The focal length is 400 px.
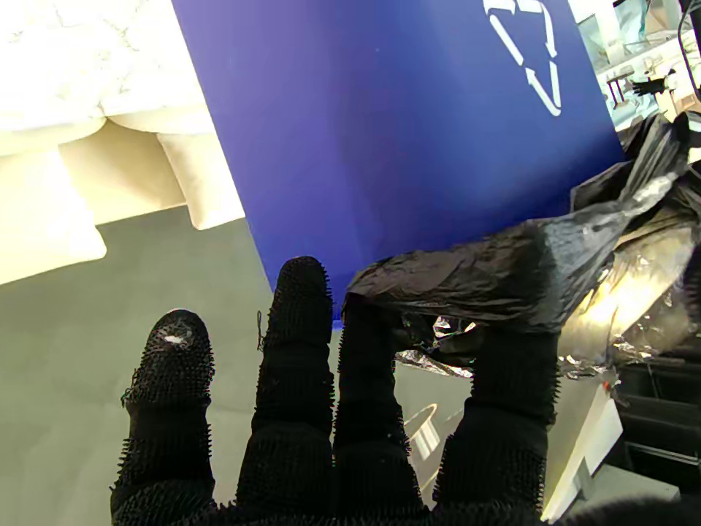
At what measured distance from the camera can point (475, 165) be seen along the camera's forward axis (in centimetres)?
16.0

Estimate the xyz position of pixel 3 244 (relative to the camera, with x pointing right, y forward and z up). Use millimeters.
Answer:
(-391, 460, 21)

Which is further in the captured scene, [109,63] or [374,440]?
[109,63]

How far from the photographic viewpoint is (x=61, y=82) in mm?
348

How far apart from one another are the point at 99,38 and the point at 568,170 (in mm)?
346

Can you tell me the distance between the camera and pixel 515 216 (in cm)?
16.7

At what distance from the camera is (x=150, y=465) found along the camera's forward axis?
9.0 cm

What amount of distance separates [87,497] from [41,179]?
378mm

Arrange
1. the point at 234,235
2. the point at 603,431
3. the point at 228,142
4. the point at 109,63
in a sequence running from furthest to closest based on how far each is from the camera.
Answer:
the point at 603,431, the point at 234,235, the point at 109,63, the point at 228,142

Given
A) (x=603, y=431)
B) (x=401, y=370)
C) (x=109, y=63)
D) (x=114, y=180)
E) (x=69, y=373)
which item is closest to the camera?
(x=109, y=63)

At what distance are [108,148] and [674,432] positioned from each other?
3.236 meters

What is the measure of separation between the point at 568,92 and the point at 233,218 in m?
0.519

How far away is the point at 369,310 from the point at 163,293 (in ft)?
1.644

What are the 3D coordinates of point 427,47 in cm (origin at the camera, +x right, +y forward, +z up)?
(3.0, 15.6, 8.5)

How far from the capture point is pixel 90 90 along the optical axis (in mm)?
377

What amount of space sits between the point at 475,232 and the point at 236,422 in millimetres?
529

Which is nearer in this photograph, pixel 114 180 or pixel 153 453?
pixel 153 453

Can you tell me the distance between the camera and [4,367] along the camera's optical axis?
442 millimetres

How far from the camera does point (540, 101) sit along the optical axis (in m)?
0.189

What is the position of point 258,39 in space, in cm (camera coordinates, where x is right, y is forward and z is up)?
(-4.3, 19.1, 10.6)

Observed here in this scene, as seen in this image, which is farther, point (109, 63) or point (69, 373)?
point (69, 373)

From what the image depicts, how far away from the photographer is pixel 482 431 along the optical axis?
3.64 inches

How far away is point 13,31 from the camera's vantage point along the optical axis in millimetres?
271
